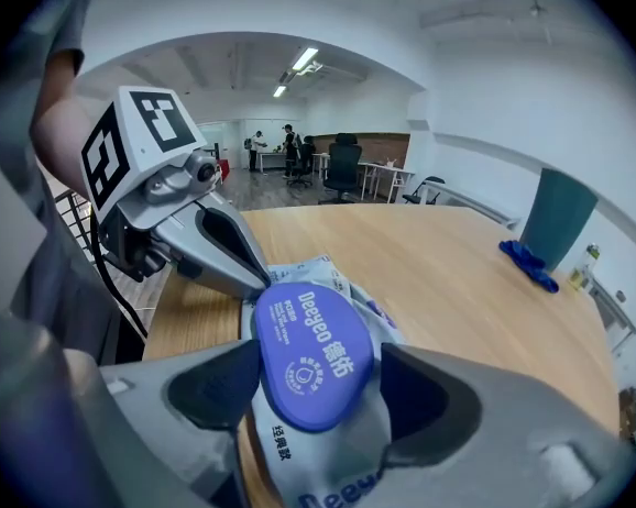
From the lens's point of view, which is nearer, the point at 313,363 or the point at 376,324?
the point at 313,363

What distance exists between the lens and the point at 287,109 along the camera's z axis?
4690mm

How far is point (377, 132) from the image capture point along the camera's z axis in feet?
9.521

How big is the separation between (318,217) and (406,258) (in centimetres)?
19.7

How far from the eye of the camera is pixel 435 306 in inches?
6.42

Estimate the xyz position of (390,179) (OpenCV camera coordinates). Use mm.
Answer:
(1412, -1479, 2973)

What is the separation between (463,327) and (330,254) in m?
0.191

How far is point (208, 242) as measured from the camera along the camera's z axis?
0.387 feet

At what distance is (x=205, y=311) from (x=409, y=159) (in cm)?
325.0

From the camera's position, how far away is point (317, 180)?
451.3 centimetres

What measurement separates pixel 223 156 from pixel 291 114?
2.734 meters

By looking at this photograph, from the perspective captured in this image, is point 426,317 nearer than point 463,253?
Yes

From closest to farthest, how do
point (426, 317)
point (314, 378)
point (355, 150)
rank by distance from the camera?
point (314, 378)
point (426, 317)
point (355, 150)

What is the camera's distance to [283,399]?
0.067 metres

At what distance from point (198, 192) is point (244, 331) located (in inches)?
5.08

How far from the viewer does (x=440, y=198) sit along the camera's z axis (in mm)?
2192

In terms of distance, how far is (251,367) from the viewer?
7.7 centimetres

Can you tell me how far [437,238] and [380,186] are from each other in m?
3.392

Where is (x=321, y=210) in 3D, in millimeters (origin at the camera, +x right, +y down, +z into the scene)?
(9, -103, 384)

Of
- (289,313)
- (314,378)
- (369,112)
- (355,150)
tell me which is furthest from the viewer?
(369,112)

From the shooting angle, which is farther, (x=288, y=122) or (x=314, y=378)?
(x=288, y=122)

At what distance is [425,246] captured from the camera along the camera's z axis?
0.279 metres

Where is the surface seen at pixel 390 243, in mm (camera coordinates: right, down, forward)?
(127, -19, 278)
